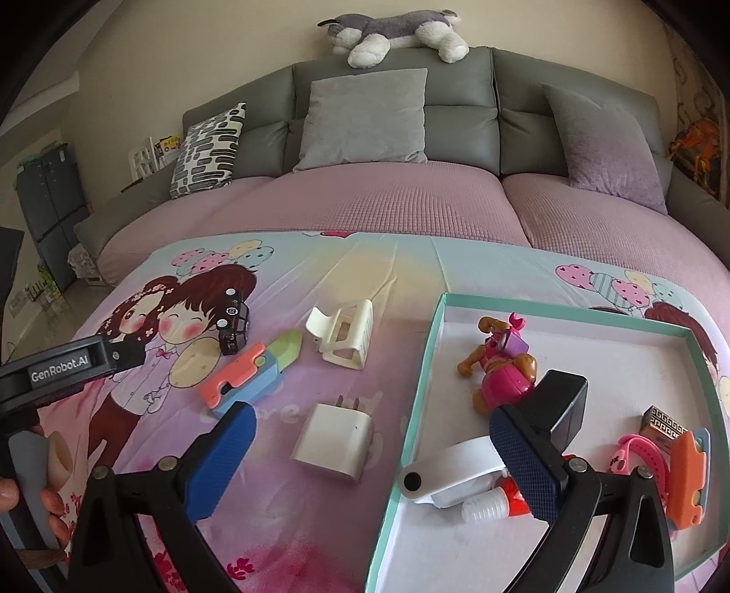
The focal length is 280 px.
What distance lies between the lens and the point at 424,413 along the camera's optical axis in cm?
18.0

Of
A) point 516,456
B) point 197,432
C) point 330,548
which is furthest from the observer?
point 197,432

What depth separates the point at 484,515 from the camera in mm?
114

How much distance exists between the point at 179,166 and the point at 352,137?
806 mm

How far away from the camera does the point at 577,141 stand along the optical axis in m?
0.499

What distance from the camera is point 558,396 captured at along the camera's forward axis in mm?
124

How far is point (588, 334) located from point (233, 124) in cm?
125.5

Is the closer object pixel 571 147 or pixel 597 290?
pixel 597 290

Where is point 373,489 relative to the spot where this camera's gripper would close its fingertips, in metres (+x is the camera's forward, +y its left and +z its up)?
(0.022, -0.001, -0.066)

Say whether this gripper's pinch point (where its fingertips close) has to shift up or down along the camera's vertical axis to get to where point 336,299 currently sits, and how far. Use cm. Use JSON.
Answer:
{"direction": "up", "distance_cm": 5.9}

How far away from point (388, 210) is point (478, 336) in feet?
1.049

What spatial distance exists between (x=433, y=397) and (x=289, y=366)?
121 mm

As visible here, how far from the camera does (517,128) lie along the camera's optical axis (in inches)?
25.61

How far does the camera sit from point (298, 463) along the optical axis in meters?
0.153

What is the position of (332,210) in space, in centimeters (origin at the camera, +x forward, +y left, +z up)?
(48.5, 6.9, 20.6)

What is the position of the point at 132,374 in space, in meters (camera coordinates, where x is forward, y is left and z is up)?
(0.235, 0.277, -0.061)

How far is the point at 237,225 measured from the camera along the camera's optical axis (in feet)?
1.695

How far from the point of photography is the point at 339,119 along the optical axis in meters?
0.681

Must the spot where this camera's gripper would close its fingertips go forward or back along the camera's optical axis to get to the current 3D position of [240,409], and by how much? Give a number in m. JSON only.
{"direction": "back", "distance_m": 0.031}

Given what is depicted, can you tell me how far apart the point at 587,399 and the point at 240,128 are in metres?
1.303

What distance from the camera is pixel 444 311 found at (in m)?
0.231

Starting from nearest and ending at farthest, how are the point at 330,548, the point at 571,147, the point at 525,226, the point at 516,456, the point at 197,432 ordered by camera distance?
the point at 516,456
the point at 330,548
the point at 197,432
the point at 525,226
the point at 571,147

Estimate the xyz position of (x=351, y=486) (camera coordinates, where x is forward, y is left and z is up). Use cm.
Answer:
(15.4, 1.2, -10.2)

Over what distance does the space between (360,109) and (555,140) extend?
61.3 centimetres

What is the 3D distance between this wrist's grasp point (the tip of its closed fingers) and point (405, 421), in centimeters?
6.6

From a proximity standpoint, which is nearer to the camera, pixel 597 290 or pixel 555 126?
pixel 597 290

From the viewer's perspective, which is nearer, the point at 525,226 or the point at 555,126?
the point at 525,226
